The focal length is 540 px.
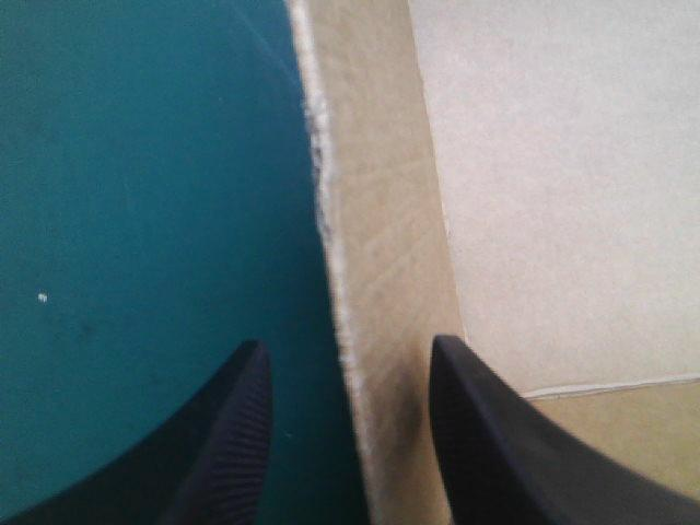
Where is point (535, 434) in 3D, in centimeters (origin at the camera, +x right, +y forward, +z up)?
(2.7, 7.8, -2.9)

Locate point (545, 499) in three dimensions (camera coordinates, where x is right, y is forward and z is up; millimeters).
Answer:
(23, 62, -30)

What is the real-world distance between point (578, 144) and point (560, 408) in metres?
0.093

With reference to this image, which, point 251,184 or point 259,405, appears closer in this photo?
point 259,405

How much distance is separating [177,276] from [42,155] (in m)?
0.072

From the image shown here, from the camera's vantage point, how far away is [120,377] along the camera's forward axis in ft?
0.725

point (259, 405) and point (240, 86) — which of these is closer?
point (259, 405)

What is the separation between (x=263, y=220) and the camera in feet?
0.674

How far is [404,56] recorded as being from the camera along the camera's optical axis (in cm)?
17.0

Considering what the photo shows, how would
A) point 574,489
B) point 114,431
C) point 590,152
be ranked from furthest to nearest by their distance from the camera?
point 114,431, point 590,152, point 574,489

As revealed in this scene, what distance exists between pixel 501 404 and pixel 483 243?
0.112m

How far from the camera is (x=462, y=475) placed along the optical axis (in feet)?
0.309

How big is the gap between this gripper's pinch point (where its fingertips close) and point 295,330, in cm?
9.1

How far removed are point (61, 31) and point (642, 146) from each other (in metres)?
0.214

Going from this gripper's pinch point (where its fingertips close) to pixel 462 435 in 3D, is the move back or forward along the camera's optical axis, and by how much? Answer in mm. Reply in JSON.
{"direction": "back", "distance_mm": 27}

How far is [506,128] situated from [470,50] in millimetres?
30

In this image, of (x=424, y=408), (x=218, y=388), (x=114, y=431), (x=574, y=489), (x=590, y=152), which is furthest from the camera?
(x=114, y=431)

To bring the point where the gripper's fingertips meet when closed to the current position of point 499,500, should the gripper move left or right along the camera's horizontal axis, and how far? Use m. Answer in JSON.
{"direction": "right", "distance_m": 0.019}

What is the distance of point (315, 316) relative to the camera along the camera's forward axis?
20.6 cm

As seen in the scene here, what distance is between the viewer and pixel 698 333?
186mm

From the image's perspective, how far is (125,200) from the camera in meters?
0.212

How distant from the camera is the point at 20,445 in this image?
0.760ft

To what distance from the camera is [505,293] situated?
0.195 metres

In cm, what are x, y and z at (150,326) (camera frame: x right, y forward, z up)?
(-7.8, 21.7, -3.6)

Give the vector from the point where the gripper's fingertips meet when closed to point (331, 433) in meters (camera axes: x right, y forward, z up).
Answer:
(-0.007, 0.091, -0.045)

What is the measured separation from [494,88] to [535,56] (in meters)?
0.016

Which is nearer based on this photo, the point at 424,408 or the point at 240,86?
the point at 424,408
